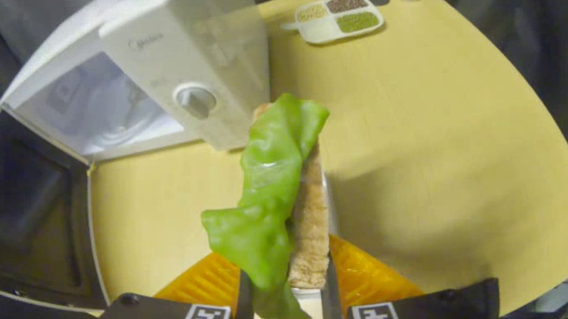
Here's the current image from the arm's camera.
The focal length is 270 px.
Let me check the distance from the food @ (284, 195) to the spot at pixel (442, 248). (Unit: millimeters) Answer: about 210 millimetres
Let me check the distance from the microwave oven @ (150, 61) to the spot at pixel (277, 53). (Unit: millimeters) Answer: about 283 millimetres
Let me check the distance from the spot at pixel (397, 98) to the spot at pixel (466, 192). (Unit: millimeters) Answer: about 164 millimetres
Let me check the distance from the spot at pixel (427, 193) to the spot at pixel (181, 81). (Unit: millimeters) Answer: about 283 millimetres
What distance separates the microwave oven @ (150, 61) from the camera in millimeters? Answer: about 203 millimetres
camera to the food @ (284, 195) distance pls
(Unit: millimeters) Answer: about 118 millimetres
